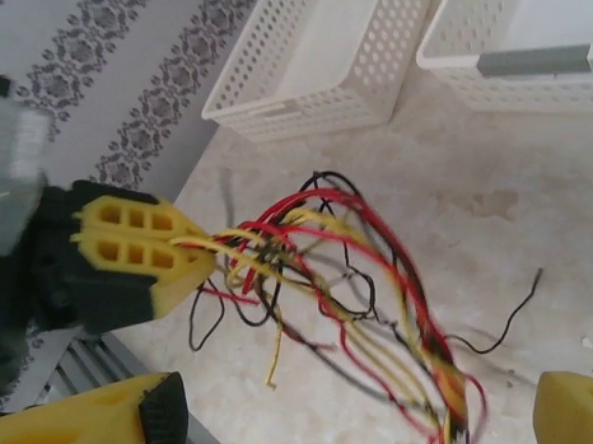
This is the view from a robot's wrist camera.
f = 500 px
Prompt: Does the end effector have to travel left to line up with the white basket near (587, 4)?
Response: no

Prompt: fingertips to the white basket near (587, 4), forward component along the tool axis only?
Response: 39.2 cm

